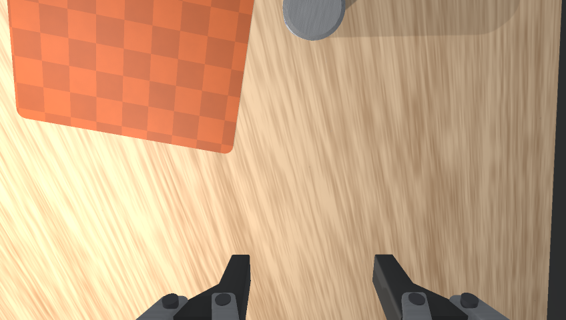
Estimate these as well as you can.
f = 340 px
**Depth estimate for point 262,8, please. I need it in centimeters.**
41.0

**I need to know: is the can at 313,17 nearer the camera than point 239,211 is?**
yes

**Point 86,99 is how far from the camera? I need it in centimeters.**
44.9

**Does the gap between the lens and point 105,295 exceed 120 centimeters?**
no

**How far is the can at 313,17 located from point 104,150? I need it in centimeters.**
34.5

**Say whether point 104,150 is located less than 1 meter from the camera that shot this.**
yes

